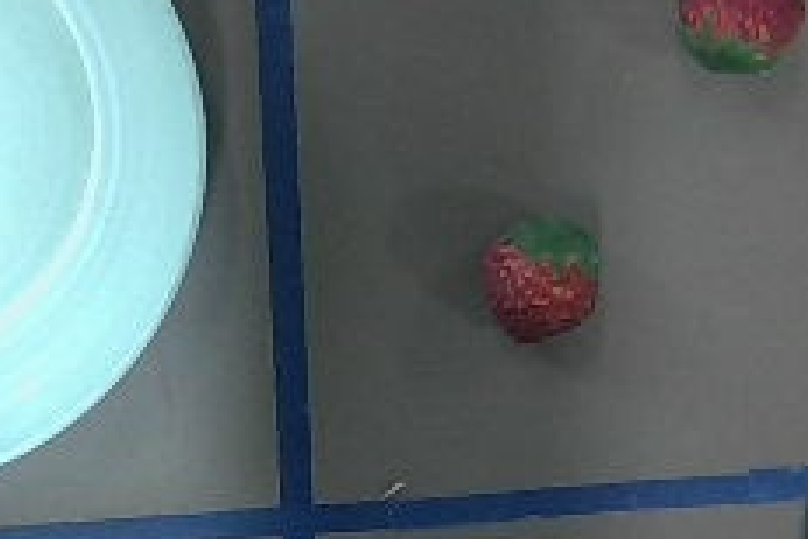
> Planning a pinch grasp on the small red strawberry located at [536, 264]: how wide is it? Reply in plain English.
Roughly 29 mm.
